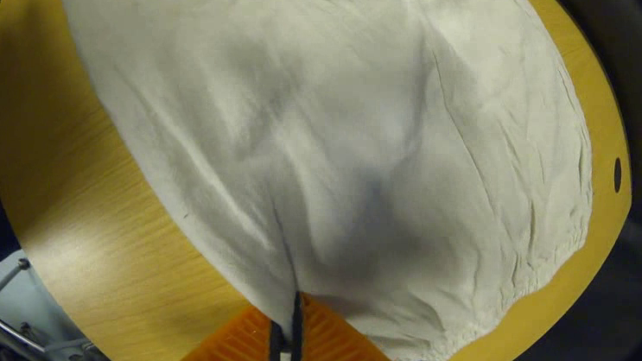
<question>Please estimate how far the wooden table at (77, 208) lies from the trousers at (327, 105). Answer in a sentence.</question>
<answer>The direct distance between the wooden table at (77, 208) and the trousers at (327, 105) works out to 13.9 centimeters.</answer>
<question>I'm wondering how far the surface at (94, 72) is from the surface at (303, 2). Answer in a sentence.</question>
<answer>The actual distance between the surface at (303, 2) and the surface at (94, 72) is close to 11.0 centimeters.</answer>
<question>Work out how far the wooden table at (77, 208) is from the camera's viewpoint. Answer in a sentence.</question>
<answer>The camera sees the wooden table at (77, 208) at a depth of 10.1 centimeters.</answer>
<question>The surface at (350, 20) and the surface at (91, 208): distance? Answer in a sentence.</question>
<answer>The surface at (350, 20) and the surface at (91, 208) are 16.5 centimeters apart.</answer>
